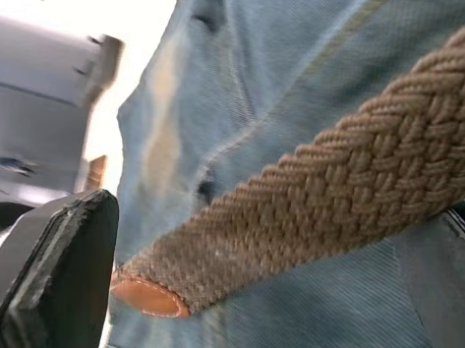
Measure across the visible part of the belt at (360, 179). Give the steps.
Real span ≈ 2.7 cm
Endpoints: (326, 130), (396, 231)
Apparent span = √((396 - 326)² + (231 - 130)²) = 123 px
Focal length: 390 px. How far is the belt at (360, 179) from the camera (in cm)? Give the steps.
Depth = focal length × real span / apparent span = 390 × 2.7 / 123 = 8.6 cm
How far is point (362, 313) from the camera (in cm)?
11.8
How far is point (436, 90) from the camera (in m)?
0.07
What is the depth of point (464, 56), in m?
0.06
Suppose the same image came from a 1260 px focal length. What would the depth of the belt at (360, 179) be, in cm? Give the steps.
Depth = focal length × real span / apparent span = 1260 × 2.7 / 123 = 27.7 cm
